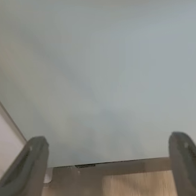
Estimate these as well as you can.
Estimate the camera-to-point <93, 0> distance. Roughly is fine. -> 21 cm
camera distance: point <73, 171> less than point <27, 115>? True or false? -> false
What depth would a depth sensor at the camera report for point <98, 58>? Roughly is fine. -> 25 cm
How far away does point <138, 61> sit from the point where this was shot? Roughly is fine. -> 26 cm
